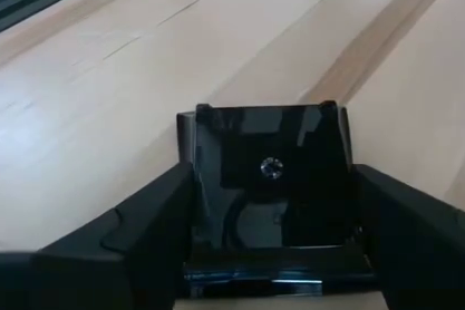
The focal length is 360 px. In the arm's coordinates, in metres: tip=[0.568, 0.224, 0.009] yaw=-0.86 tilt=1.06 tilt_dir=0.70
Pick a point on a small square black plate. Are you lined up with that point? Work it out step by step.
Small square black plate: at (269, 176)
Spot straight below the gripper: (273, 178)
Error right in the picture ≈ -0.002 m
Error up in the picture ≈ -0.001 m
Picture right, in the arm's axes = (cos(yaw), sin(yaw)) = (cos(-0.86), sin(-0.86)) = (0.652, -0.758)
Picture up, in the arm's axes = (-sin(yaw), cos(yaw)) = (0.758, 0.652)
Move = error right · picture right + error up · picture up = -0.002 · (0.652, -0.758) + (-0.001) · (0.758, 0.652) = (-0.002, 0.001) m
Goal = tip + move = (0.568, 0.224) + (-0.002, 0.001) = (0.566, 0.225) m
Distance to move = √((-0.002)² + 0.001²) = 0.002 m
Lined up (within 0.02 m)? 0.002 < 0.02, so yes
